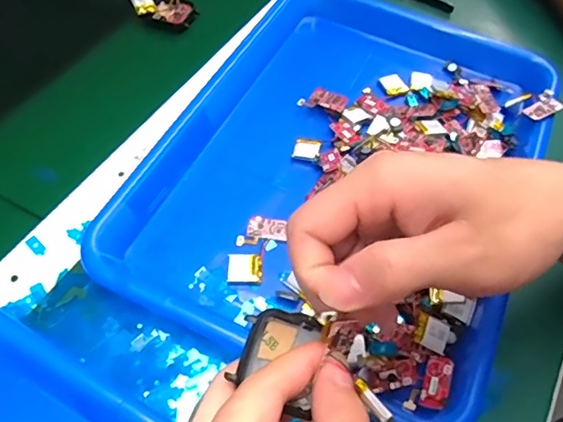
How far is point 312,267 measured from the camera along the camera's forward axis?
0.655 feet

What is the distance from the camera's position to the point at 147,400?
28.3cm

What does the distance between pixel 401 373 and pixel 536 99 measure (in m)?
0.243

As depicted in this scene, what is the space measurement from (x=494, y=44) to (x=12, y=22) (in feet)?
2.192

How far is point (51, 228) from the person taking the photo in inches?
13.52

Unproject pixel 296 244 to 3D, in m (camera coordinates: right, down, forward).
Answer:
(0.006, 0.013, 0.203)

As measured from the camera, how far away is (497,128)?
387 millimetres

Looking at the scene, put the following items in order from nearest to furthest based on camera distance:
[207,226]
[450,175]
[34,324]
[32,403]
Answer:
[450,175]
[32,403]
[34,324]
[207,226]

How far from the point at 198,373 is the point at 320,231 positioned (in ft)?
0.468

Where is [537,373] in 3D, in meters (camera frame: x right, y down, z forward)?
(0.159, 0.100, 0.304)

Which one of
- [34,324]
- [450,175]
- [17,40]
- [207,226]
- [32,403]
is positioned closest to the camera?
[450,175]

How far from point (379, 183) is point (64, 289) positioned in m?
0.227

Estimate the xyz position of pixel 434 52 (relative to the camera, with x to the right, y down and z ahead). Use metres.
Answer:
(0.136, -0.141, 0.438)

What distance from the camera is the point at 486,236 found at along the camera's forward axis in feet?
0.581

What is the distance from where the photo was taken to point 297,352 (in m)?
0.193

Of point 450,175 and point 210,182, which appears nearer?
point 450,175

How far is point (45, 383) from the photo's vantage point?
27.9 cm

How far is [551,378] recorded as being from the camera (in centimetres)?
30.0

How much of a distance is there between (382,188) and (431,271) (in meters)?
0.037

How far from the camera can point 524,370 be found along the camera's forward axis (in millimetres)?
305

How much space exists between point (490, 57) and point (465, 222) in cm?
29.7

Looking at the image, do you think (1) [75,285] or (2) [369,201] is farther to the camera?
(1) [75,285]

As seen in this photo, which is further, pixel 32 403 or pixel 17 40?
pixel 17 40
